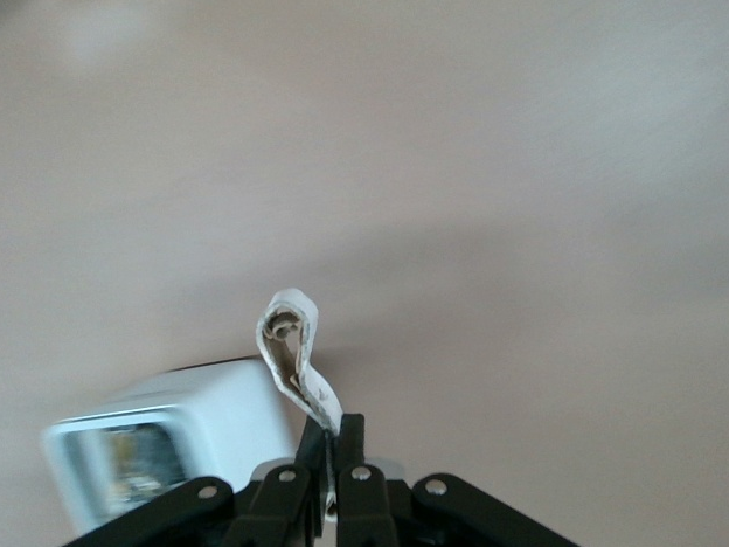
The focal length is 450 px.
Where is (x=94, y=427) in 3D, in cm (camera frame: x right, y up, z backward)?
(-20.9, -11.9, -34.7)

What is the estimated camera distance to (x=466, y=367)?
37.5 cm

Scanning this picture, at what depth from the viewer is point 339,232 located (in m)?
0.384

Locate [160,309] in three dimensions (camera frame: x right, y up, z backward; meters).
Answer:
(-0.207, -0.036, -0.459)

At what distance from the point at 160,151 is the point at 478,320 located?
0.326 metres

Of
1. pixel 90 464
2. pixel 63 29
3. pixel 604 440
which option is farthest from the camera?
pixel 63 29

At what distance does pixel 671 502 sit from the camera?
1.143 ft

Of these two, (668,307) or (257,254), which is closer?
(668,307)

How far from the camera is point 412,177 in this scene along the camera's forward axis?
0.357 m

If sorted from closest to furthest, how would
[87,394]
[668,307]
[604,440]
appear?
[668,307], [604,440], [87,394]

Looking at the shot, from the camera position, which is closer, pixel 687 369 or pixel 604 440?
pixel 687 369

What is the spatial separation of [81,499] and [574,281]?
1.458 ft

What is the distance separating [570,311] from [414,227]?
0.446 feet

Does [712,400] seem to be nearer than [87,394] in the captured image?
Yes

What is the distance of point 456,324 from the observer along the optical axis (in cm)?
37.0

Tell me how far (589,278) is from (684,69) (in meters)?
0.149

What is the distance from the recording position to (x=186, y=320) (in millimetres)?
452

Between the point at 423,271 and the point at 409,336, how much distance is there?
5.7 centimetres

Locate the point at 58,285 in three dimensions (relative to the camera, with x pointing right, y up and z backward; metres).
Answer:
(-0.338, -0.014, -0.496)

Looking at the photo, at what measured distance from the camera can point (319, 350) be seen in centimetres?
41.3

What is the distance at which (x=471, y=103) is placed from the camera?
33.3 centimetres

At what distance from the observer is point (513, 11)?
0.313 m

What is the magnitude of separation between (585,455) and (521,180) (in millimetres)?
225
